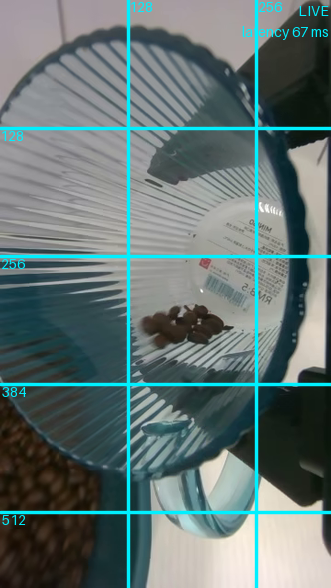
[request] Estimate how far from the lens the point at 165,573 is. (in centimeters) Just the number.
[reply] 16.9
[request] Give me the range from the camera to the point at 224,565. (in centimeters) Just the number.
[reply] 17.4
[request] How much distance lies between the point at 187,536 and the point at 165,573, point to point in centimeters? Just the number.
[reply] 2.1
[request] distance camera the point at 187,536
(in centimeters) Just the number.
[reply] 18.0
